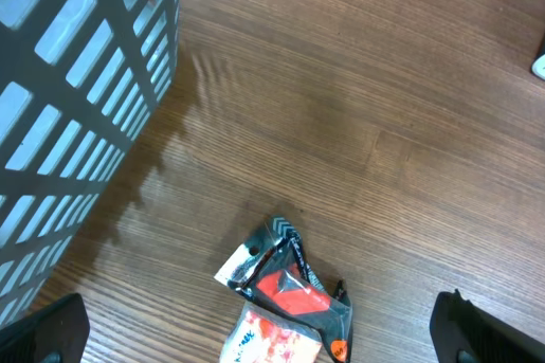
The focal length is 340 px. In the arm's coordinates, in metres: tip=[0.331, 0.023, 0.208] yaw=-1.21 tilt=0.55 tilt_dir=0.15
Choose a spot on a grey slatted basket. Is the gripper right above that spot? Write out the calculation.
Grey slatted basket: at (50, 69)
Where the gripper would land: (228, 245)
Error right in the image ≈ -0.065 m
Error up in the image ≈ 0.072 m
Image right, in the arm's axes = (cos(yaw), sin(yaw)) = (cos(-1.21), sin(-1.21)) = (0.353, -0.936)
Image up, in the arm's axes = (-sin(yaw), cos(yaw)) = (0.936, 0.353)
Move = error right * image right + error up * image up = -0.065 * (0.353, -0.936) + 0.072 * (0.936, 0.353) = (0.044, 0.086) m
New position = tip + move = (0.331, 0.023) + (0.044, 0.086) = (0.375, 0.109) m
Distance to move = sqrt(0.044^2 + 0.086^2) = 0.097 m
Lined up (within 0.02 m)? 0.097 >= 0.02, so no
